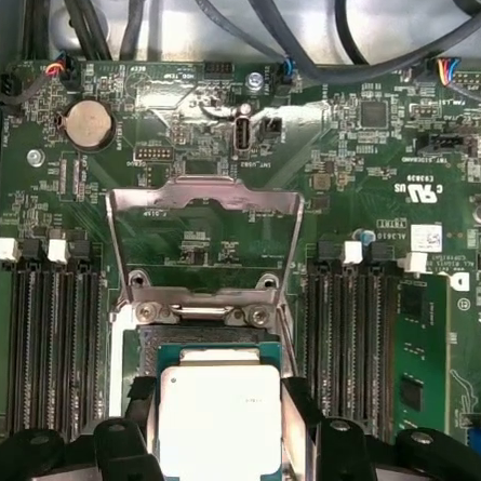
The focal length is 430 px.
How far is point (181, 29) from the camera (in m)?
0.20
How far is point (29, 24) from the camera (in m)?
0.20
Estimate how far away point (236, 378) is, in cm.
15.0
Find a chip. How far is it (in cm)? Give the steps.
Pixel: (374, 110)
Edge pixels: (360, 114), (387, 114)
Apparent size = 387 - 360 = 27 px
Real size ≈ 1.2 cm
Distance = focal length × real size / apparent size = 430 × 1.2 / 27 = 19.1 cm
